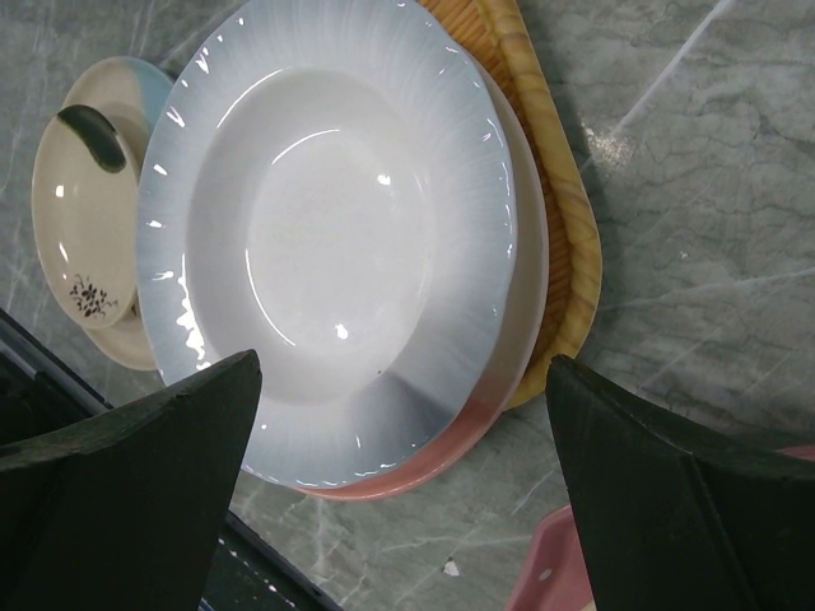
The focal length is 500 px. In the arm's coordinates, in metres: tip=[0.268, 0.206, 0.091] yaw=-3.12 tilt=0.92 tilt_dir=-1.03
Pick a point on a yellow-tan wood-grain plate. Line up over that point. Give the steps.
Yellow-tan wood-grain plate: pixel (567, 242)
Spot straight below the gripper: (421, 357)
Error right in the image ≈ 0.032 m
Error up in the image ≈ 0.036 m
Image right, in the arm's axes = (cos(yaw), sin(yaw)) = (cos(-3.12), sin(-3.12)) = (-1.000, -0.022)
Image up, in the arm's axes = (-sin(yaw), cos(yaw)) = (0.022, -1.000)
Move = error right × image right + error up × image up = 0.032 × (-1.000, -0.022) + 0.036 × (0.022, -1.000) = (-0.031, -0.037) m
New position = tip + move = (0.268, 0.206) + (-0.031, -0.037) = (0.237, 0.169) m
Distance to move = √((-0.031)² + (-0.037)²) = 0.048 m
Lined up already (within 0.02 m)? 0.048 ≥ 0.02, so no
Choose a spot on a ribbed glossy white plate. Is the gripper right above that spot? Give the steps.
Ribbed glossy white plate: pixel (331, 242)
Spot straight below the gripper: (421, 357)
Error right in the image ≈ -0.066 m
Error up in the image ≈ 0.037 m
Image right, in the arm's axes = (cos(yaw), sin(yaw)) = (cos(-3.12), sin(-3.12)) = (-1.000, -0.022)
Image up, in the arm's axes = (-sin(yaw), cos(yaw)) = (0.022, -1.000)
Move = error right × image right + error up × image up = -0.066 × (-1.000, -0.022) + 0.037 × (0.022, -1.000) = (0.067, -0.036) m
New position = tip + move = (0.268, 0.206) + (0.067, -0.036) = (0.335, 0.170) m
Distance to move = √(0.067² + (-0.036)²) = 0.076 m
Lined up (within 0.02 m)? 0.076 ≥ 0.02, so no
